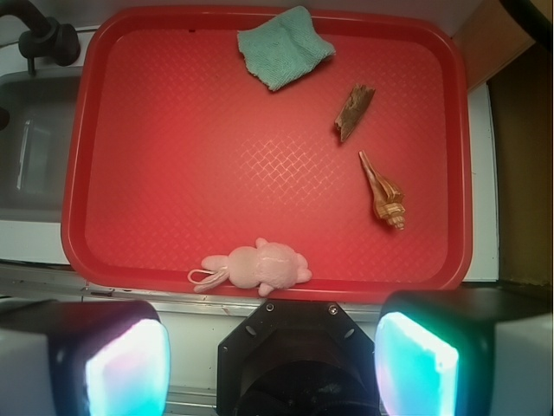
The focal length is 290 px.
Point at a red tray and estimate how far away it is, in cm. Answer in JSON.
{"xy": [173, 155], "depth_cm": 30.0}
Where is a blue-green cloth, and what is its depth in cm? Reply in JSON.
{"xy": [283, 48], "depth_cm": 29.5}
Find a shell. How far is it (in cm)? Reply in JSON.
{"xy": [384, 192], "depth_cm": 26.9}
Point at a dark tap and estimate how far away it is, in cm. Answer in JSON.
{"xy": [40, 35], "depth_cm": 29.3}
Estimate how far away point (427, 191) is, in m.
0.28
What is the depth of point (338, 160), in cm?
29.2
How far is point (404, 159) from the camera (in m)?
0.29
